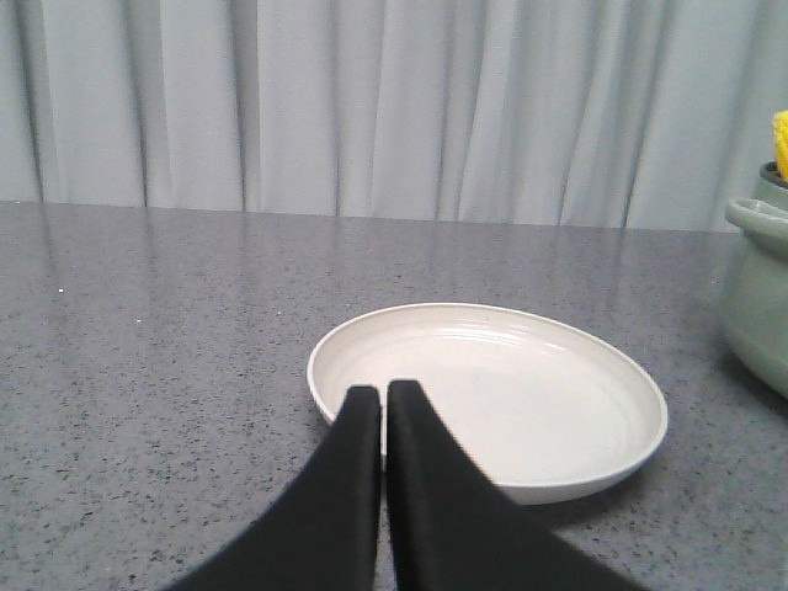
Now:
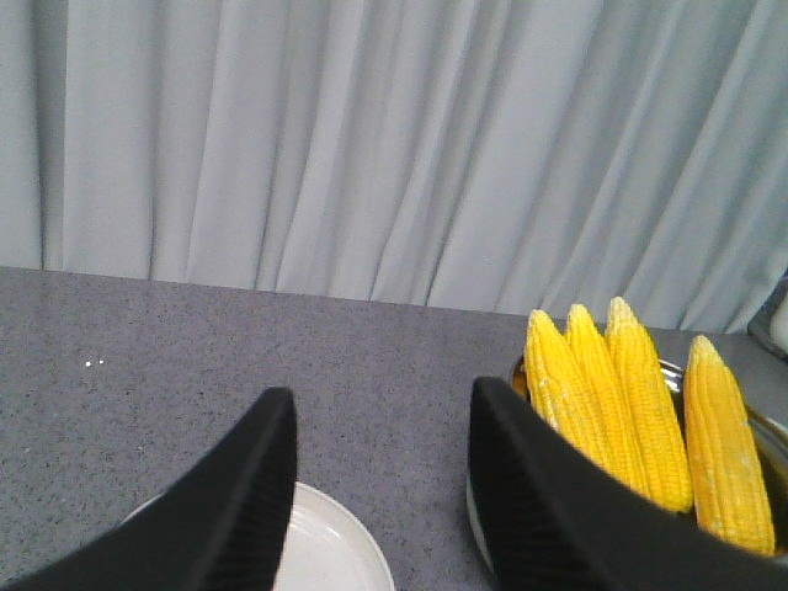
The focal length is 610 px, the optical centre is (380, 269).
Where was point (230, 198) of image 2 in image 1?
[408, 122]
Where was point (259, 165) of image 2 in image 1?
[433, 83]
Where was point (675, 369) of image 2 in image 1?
out of view
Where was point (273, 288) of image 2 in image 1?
[455, 219]
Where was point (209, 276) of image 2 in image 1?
[392, 209]
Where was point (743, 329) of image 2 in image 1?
out of view
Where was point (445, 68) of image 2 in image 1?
out of view
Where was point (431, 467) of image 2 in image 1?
[666, 327]
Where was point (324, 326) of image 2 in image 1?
[514, 240]
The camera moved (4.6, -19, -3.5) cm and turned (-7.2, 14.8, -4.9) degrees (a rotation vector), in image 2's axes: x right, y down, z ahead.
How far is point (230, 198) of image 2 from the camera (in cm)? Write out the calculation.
Same point in image 1: (408, 122)
Lens distortion: small
With the camera's turn undone = (408, 122) rotated by (7.2, -14.8, 4.9) degrees = (263, 30)
Shift in y = 30 - 198 = -168 px
Pixels from centre = 30 - 269 = -239 px
Depth = (focal length × move down - pixels from centre × move ahead) / shift = (610 × (-19) - (-239) × (-3.5)) / (-168) = (-11590 - 836.5) / (-168) = -12426.5 / (-168) = 74.0 cm
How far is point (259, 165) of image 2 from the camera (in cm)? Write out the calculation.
Same point in image 1: (433, 83)
Lens distortion: small
With the camera's turn undone = (433, 83) rotated by (7.2, -14.8, 4.9) degrees = (293, -8)
Shift in y = -8 - 165 = -173 px
Pixels from centre = -8 - 269 = -277 px
Depth = (focal length × move down - pixels from centre × move ahead) / shift = (610 × (-19) - (-277) × (-3.5)) / (-173) = (-11590 - 969.5) / (-173) = -12559.5 / (-173) = 72.6 cm
